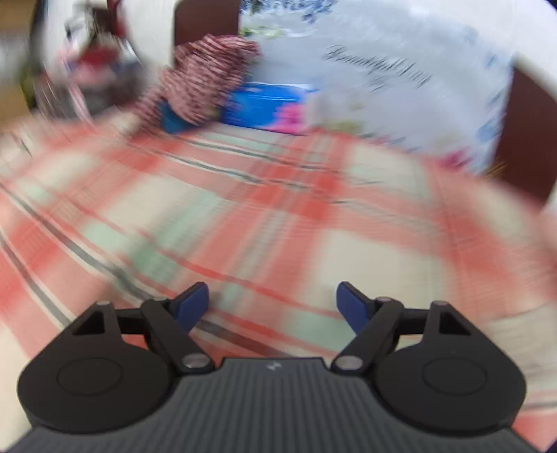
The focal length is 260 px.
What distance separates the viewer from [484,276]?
0.574 ft

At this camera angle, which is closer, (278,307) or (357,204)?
(278,307)

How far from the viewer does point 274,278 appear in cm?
16.8

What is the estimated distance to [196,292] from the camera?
12.2cm

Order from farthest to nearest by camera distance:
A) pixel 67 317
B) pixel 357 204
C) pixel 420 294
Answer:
pixel 357 204 > pixel 420 294 > pixel 67 317

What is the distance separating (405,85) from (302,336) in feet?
1.28

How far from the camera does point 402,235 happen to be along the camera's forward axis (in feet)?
0.69

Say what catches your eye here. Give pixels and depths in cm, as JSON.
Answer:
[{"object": "blue packet", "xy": [264, 104], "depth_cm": 33.9}, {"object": "striped cloth", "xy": [205, 80], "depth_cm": 30.0}]

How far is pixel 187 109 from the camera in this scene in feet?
0.99

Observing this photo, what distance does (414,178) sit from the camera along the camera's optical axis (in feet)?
0.96

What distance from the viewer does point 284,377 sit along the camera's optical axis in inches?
2.15

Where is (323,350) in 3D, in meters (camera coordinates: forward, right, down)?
(0.131, 0.029, 0.070)

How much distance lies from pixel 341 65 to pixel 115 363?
439 millimetres

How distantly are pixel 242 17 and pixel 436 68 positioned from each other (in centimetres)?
33.1

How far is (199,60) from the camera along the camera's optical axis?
0.29m

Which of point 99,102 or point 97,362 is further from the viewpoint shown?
point 99,102

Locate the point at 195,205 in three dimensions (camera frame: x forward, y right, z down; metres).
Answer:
(0.220, -0.066, -0.017)

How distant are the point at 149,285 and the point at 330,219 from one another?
0.15m
